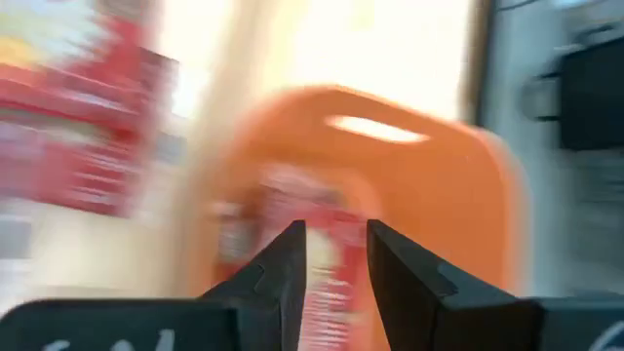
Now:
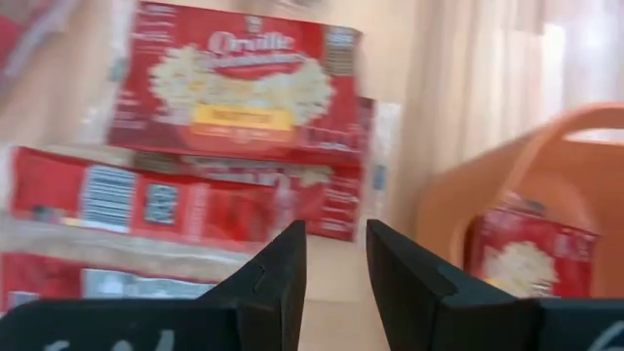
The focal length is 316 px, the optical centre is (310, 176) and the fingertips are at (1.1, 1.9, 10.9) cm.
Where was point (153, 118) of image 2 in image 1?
out of view
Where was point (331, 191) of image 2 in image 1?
[97, 156]
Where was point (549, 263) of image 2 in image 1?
[338, 250]
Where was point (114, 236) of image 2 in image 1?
out of view
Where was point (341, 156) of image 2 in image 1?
[115, 116]
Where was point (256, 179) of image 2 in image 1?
out of view
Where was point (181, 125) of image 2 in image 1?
out of view
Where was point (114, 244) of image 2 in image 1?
out of view
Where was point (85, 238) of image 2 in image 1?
out of view
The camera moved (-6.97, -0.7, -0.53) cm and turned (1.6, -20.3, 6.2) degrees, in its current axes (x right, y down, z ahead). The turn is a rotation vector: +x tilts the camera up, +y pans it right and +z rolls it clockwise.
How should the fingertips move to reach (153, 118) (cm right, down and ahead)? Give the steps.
In image 1: out of view, so can't triangulate
Estimated depth ~ 20.1 cm
Right of the camera = (x - centre x) * depth / focal length = (153 - 310) * 20.1 / 316 = -10.0 cm
Down from the camera = (y - centre y) * depth / focal length = (118 - 176) * 20.1 / 316 = -3.7 cm
Offset = (right, down, depth) - fingertips = (-10.0, -3.7, 20.1) - (1.1, 1.9, 10.9) = (-11.1, -5.6, 9.2) cm
If I closed now, would that point be between the fingertips? no
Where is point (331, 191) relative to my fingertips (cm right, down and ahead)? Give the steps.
In image 1: (97, 156)
Lens distortion: small
Without the rotation = (97, 156) rotated by (-1.6, 20.3, -6.2) degrees = (233, 181)
Disparity in x = 233 - 331 = -98 px
Pixels from centre = 233 - 310 = -77 px
Depth = (focal length * move right - pixels from centre * move ahead) / disparity = (316 * (-6.97) - (-77) * (-0.53)) / (-98) = (-2202.52 - 40.81) / (-98) = -2243.33 / (-98) = 22.9 cm
Right of the camera = (x - centre x) * depth / focal length = (331 - 310) * 22.9 / 316 = 1.5 cm
Down from the camera = (y - centre y) * depth / focal length = (191 - 176) * 22.9 / 316 = 1.1 cm
Offset = (right, down, depth) - fingertips = (1.5, 1.1, 22.9) - (1.1, 1.9, 10.9) = (0.4, -0.8, 12.0) cm
If I closed now, would that point be between the fingertips? no
